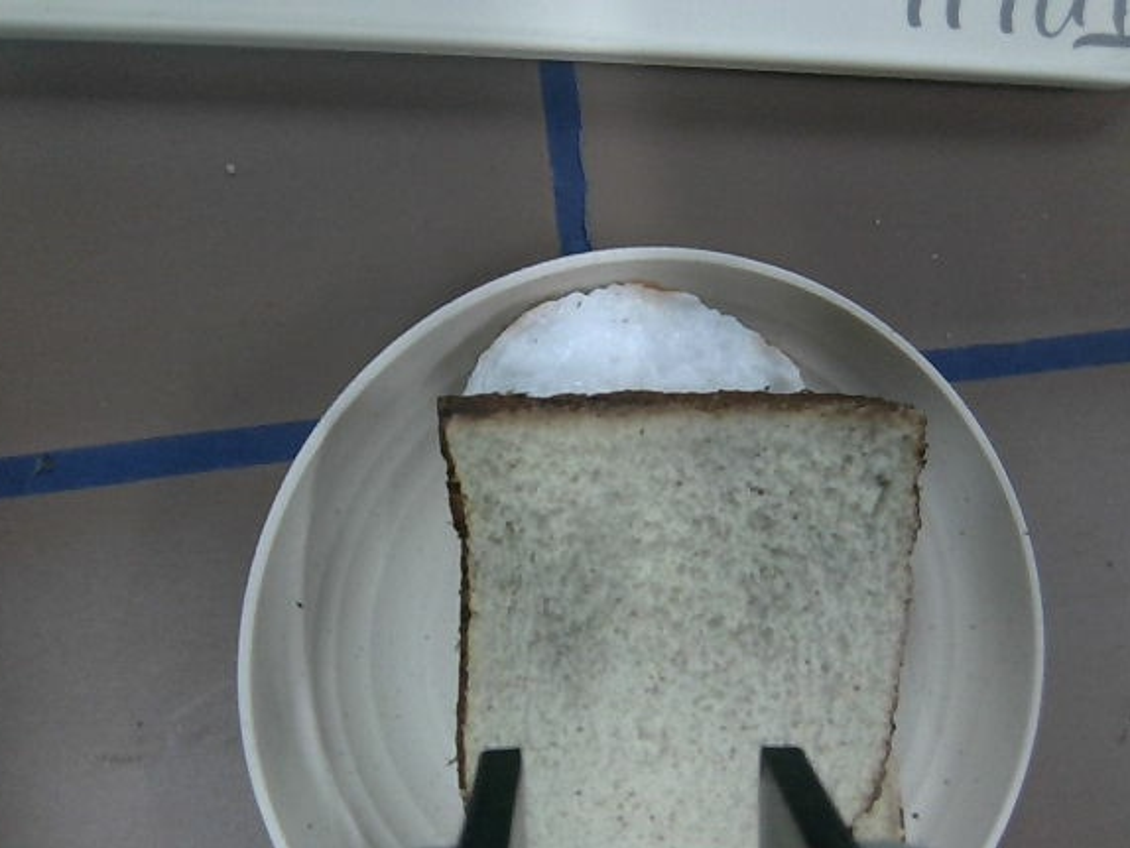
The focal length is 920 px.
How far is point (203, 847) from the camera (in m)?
0.228
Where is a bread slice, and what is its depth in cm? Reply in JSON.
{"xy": [690, 559], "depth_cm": 20.0}
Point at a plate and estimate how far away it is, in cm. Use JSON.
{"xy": [353, 595], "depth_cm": 22.6}
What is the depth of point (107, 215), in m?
0.227
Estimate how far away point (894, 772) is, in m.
0.227
